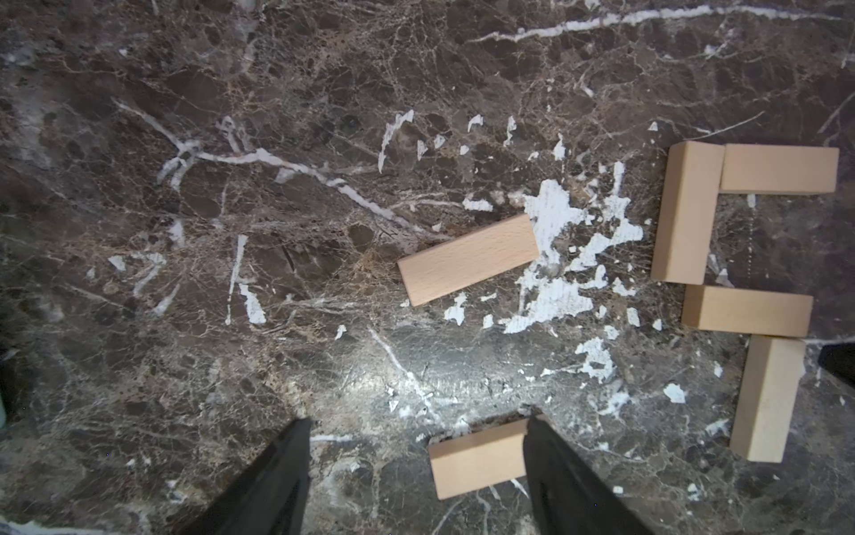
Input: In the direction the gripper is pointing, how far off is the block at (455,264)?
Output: The approach-axis offset between the TCP and the block at (455,264) is 0.109m.
